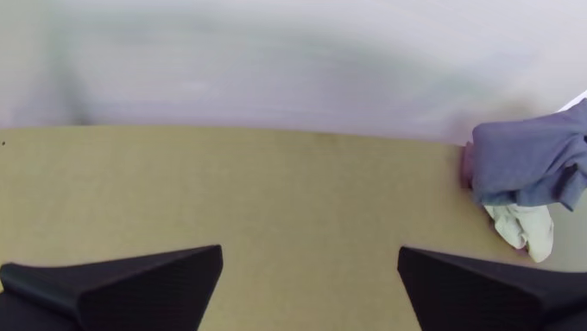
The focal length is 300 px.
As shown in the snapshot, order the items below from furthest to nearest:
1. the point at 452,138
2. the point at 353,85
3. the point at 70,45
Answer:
the point at 452,138
the point at 353,85
the point at 70,45

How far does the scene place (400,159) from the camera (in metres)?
0.55

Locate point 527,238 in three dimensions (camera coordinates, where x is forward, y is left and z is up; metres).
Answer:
(0.508, -0.531, -0.160)

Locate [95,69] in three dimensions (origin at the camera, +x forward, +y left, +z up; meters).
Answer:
(0.378, 0.314, 0.154)

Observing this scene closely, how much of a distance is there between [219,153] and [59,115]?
1.131ft

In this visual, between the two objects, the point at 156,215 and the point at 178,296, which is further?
the point at 156,215

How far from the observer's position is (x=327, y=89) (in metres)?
0.54

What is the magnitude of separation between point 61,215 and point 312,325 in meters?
0.38

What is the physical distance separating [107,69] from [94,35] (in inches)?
2.85

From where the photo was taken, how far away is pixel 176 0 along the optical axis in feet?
1.04

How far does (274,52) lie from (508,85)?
58.3 cm

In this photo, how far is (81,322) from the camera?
0.04 meters

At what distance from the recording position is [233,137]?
453 millimetres

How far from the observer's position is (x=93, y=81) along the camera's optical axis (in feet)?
1.30

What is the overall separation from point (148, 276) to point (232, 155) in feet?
1.26

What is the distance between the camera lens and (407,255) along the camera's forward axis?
0.10 m

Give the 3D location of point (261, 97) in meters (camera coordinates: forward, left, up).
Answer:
(0.528, 0.059, 0.123)

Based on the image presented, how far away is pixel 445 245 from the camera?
0.49 meters

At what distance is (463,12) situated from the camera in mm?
383

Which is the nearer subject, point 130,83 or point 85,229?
point 85,229

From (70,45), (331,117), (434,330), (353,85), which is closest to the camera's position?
(434,330)

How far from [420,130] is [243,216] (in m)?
0.53

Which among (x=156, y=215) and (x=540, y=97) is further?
(x=540, y=97)
